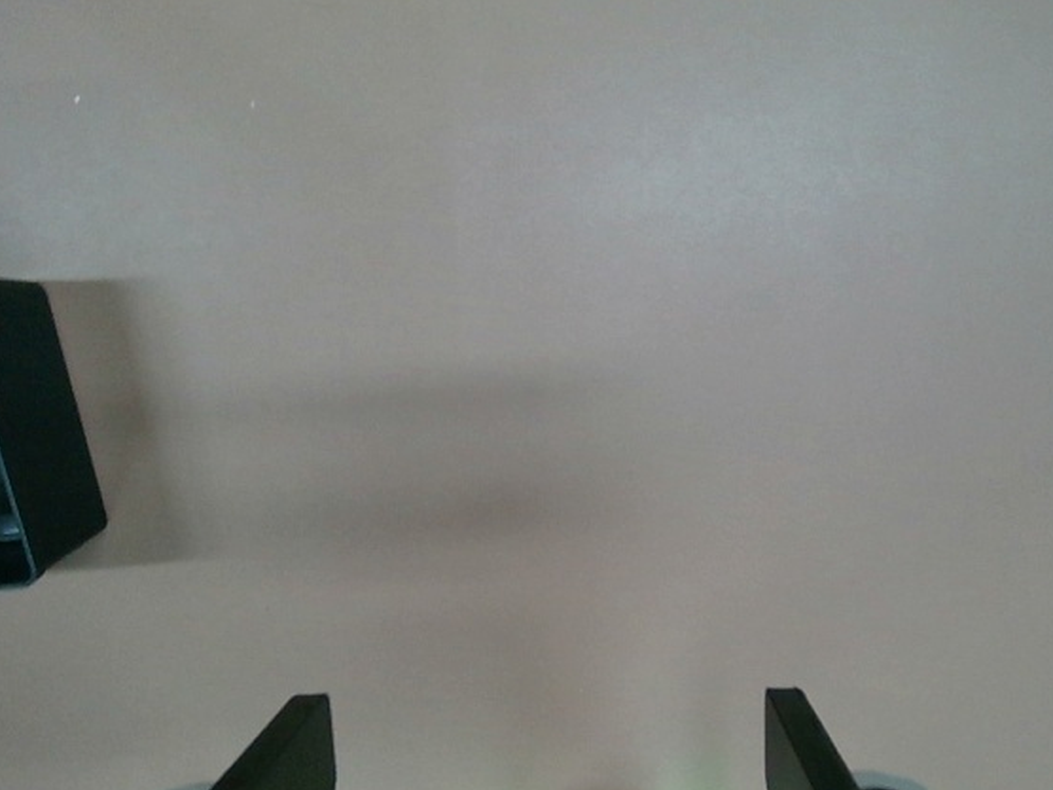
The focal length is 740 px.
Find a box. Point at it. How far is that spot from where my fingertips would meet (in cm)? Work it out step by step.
Where the fingertips would meet: at (551, 703), depth ≈ 16.4 cm
Box: at (36, 434), depth ≈ 57.6 cm
Ahead = object depth - fingertip depth = 57.6 - 16.4 = 41.2 cm
Right of the fingertips ≈ -43.6 cm
Down from the fingertips ≈ -6.1 cm
Total distance = √(ahead² + right² + down²) = √(41.2² + (-43.6)² + (-6.1)²) = 60.3 cm
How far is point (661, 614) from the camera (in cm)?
68.3
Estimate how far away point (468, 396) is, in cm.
63.9
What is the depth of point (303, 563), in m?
0.677
